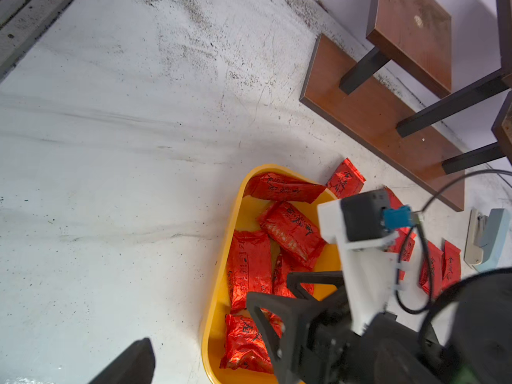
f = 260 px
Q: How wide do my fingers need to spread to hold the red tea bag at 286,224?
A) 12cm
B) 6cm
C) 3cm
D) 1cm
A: B
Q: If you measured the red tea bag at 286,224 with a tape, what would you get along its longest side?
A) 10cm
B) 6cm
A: A
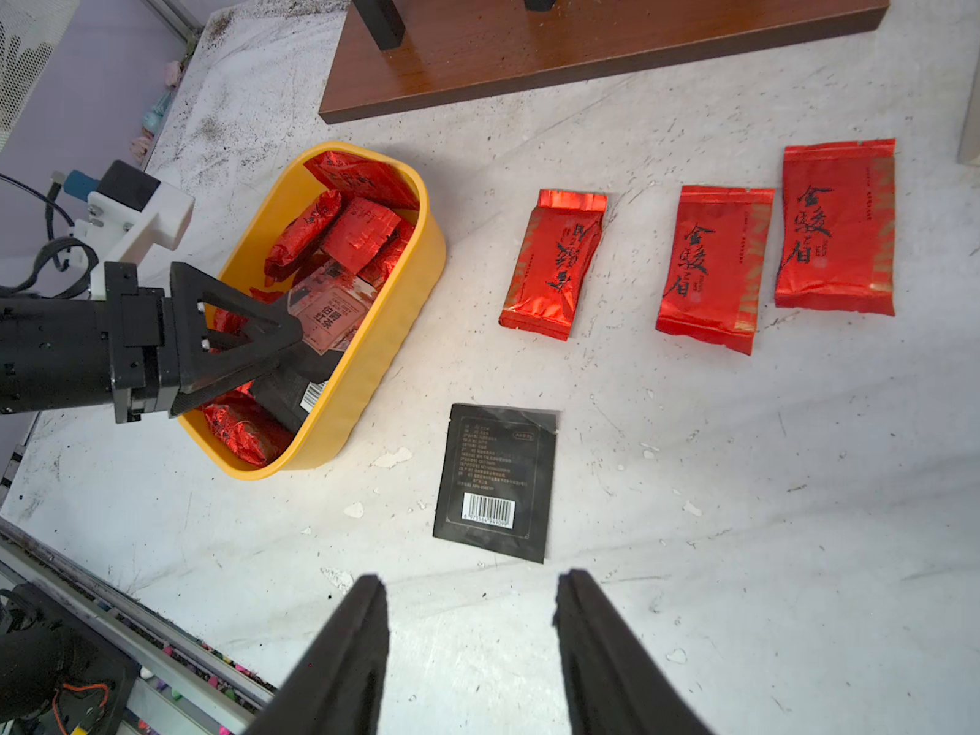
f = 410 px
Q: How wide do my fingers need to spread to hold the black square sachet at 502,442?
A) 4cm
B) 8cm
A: B
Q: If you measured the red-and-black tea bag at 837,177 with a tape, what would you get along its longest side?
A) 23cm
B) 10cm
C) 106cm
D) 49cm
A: B
